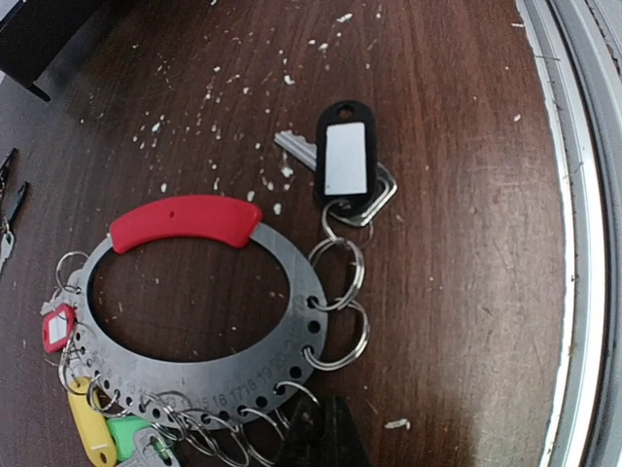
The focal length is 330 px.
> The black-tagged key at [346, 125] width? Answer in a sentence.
That'd be about 0.9 inches.
